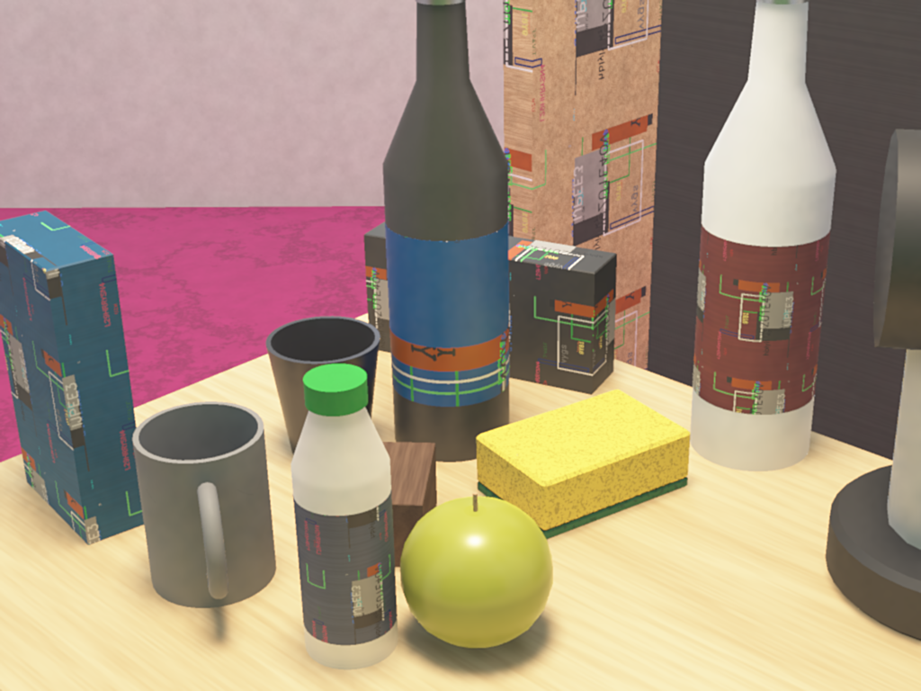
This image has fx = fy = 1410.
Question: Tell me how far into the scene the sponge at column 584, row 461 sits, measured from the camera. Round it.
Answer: 0.82 m

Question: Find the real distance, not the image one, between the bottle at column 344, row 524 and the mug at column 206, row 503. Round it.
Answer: 0.08 m

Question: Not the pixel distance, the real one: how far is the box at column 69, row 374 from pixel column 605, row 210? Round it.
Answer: 2.12 m

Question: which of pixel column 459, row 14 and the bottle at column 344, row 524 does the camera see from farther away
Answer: pixel column 459, row 14

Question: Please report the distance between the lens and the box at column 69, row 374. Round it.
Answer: 0.77 m

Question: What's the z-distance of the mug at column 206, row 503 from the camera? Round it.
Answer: 0.71 m

